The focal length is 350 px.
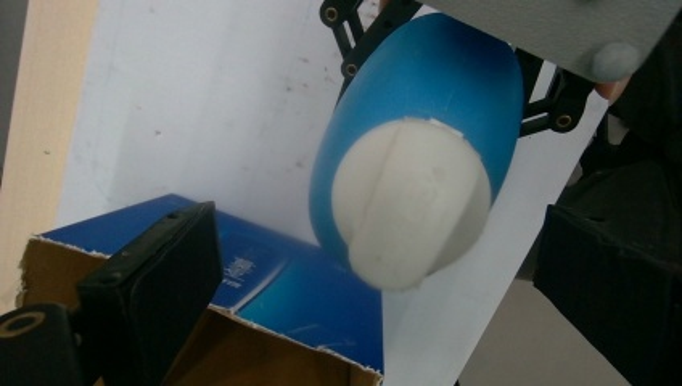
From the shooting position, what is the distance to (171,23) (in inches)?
13.61

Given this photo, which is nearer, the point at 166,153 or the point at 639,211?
the point at 166,153

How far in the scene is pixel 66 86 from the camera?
371 millimetres

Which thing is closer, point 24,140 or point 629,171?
point 24,140

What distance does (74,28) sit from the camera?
357mm

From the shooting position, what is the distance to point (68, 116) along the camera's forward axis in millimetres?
377

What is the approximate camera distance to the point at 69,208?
398mm

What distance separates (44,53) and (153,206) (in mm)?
210

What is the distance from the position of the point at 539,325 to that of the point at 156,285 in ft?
3.738

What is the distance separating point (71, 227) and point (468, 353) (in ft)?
1.331

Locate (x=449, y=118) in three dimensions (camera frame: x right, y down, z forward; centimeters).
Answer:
(2.8, -2.0, 9.0)

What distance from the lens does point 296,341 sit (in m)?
0.216

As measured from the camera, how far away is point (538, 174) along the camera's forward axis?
0.351 meters

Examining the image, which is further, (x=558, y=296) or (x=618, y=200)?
(x=618, y=200)

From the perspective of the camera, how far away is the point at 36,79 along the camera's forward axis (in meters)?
0.373

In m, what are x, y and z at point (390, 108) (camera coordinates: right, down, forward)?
(0.013, -0.023, 0.094)

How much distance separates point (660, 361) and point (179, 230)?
9.8 centimetres
